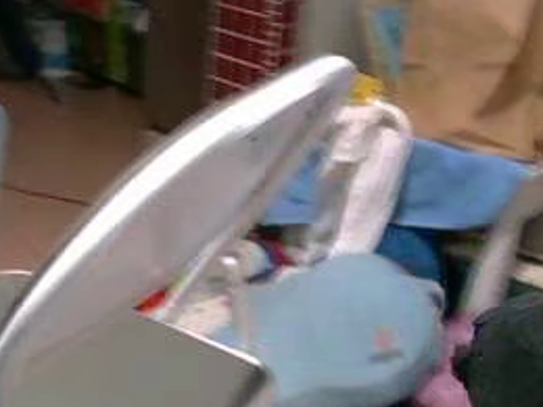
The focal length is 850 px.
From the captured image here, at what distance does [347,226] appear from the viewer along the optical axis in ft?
4.912

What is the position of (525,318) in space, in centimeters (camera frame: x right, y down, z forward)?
(2.7, 1.3, 9.8)

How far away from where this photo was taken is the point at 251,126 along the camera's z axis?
1.643ft

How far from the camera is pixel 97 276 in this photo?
0.455m

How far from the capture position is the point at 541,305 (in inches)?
3.93

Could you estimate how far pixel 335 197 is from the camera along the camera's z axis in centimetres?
153.9

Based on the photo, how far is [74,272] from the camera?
1.419ft

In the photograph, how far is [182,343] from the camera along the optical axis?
0.856 meters

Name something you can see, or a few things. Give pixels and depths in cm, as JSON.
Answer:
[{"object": "folding chair", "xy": [153, 395], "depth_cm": 80.5}]

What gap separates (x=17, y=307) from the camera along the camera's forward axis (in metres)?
0.432
